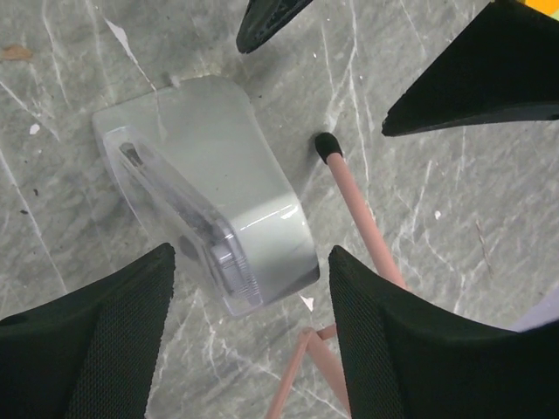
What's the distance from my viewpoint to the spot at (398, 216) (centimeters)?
~41.3 centimeters.
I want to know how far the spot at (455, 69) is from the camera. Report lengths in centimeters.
~17.9 centimeters.
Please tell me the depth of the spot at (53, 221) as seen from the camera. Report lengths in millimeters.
~278 millimeters.
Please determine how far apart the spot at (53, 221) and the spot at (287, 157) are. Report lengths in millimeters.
~195 millimeters.
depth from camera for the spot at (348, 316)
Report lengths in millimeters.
~114 millimeters.
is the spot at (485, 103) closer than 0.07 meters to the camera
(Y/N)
N.
